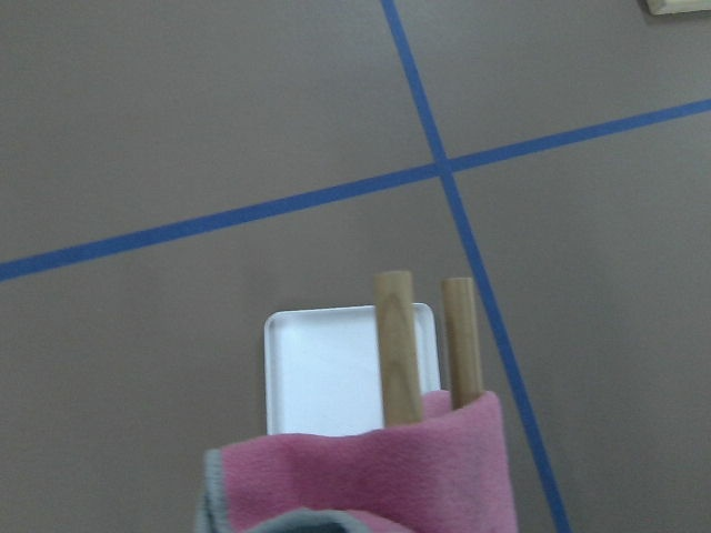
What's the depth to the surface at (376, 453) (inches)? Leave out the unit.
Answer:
6.7
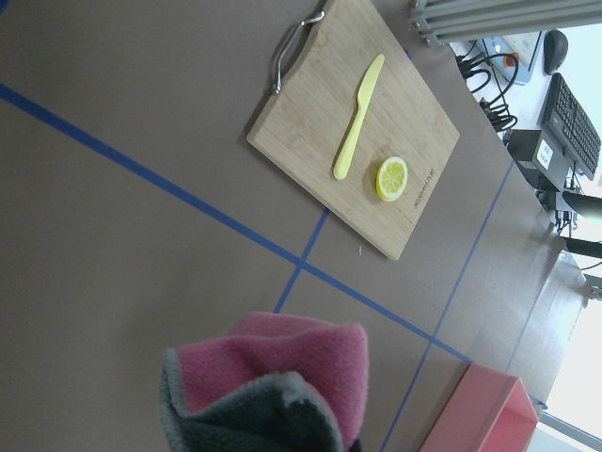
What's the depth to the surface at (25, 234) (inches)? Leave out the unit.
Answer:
14.4
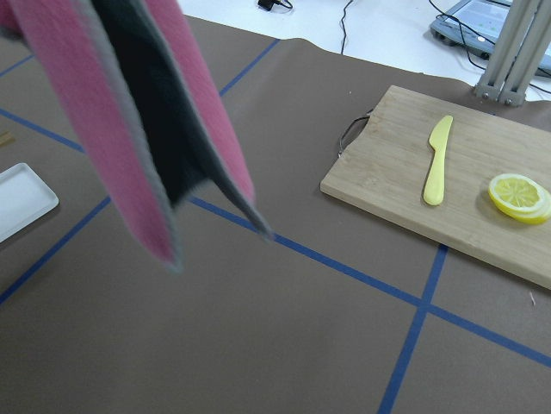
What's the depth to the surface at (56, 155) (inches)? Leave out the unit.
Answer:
22.9
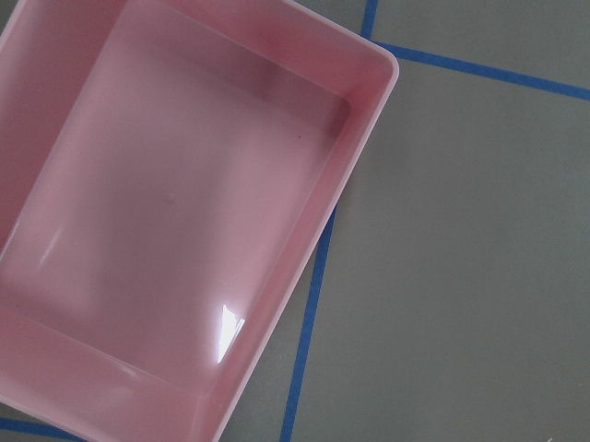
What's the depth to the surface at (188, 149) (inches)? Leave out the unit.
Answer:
14.8
